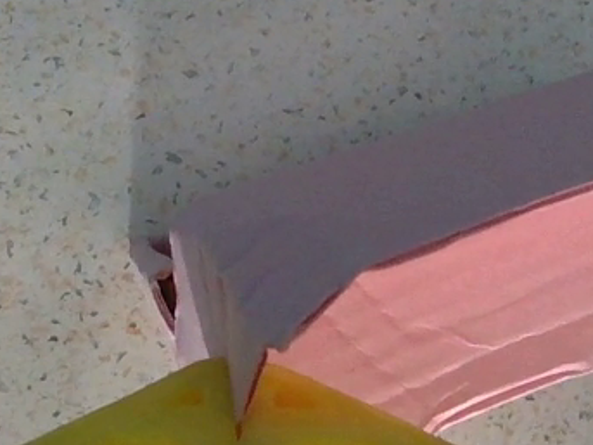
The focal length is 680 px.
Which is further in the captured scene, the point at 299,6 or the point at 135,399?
the point at 299,6

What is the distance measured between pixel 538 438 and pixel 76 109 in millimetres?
183

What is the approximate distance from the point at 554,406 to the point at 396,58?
4.97 inches

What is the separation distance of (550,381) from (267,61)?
0.458ft

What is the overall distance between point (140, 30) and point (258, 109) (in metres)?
0.044

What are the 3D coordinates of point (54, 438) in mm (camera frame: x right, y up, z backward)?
(-25, -22, -70)

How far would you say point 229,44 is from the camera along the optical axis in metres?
0.205

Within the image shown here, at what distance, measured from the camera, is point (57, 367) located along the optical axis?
19.6 cm

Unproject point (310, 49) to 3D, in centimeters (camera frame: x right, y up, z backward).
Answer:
(0.4, 5.5, -21.2)

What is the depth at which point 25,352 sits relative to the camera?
0.193m

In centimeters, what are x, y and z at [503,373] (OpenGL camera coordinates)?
(6.4, -4.7, -22.4)

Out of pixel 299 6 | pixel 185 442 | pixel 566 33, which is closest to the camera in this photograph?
pixel 185 442

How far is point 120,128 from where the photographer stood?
0.197 m

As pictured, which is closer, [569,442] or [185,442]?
[185,442]

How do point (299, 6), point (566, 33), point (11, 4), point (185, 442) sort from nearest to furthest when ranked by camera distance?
point (185, 442), point (11, 4), point (299, 6), point (566, 33)

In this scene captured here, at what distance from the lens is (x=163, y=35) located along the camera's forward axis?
0.199 meters

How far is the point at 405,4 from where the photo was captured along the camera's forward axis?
0.219 metres

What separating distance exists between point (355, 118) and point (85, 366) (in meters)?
0.112

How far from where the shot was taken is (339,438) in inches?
2.87

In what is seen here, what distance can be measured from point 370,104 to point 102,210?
91 millimetres

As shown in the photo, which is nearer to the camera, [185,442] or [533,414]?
[185,442]

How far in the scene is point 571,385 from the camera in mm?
240

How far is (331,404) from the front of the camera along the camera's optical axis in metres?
0.080
